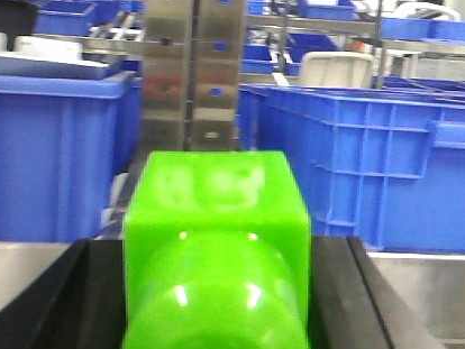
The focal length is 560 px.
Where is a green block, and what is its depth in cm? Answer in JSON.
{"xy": [218, 222], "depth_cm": 8.8}
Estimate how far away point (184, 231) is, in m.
0.09
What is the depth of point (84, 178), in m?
0.50
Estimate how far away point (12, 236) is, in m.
0.50
